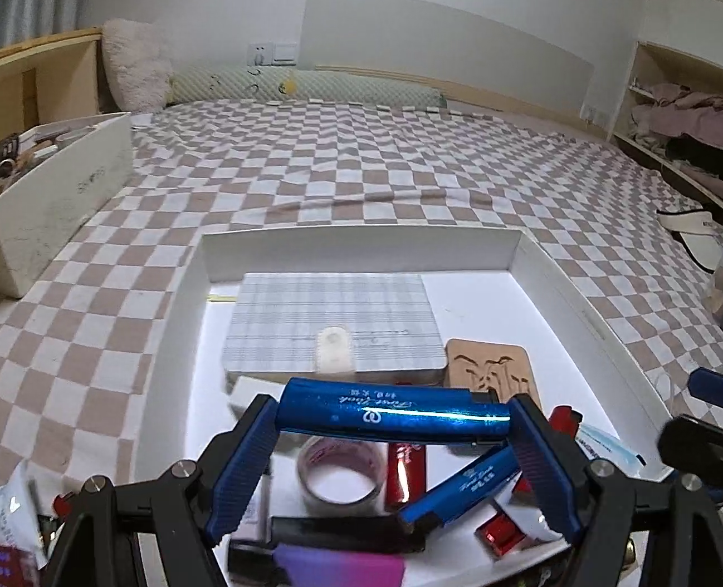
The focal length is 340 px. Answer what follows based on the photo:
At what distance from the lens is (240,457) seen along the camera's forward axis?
0.08 metres

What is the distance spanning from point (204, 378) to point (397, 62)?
46.41 inches

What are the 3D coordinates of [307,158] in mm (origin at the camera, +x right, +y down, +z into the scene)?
(-92, -223, 534)

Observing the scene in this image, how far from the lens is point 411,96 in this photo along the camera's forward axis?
971mm

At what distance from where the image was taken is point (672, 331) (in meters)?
0.29

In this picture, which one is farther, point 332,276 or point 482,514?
point 332,276

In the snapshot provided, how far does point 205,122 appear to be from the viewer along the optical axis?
69.1cm

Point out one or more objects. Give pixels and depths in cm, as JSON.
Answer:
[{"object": "white tray", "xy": [566, 287], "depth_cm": 26.4}, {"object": "blue lighter", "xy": [393, 414], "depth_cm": 10.8}]

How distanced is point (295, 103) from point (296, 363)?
88.4cm

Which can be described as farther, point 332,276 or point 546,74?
point 546,74

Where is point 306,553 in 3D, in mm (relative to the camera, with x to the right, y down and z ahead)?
(-28, 115, 119)

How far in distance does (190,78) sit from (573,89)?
146.5 centimetres

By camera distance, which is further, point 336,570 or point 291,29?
point 291,29

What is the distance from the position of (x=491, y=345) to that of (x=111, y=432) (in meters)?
0.27

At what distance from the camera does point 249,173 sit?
18.87 inches

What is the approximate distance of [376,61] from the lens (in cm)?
98.0

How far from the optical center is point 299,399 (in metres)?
0.11

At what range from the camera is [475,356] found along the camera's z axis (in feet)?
0.73
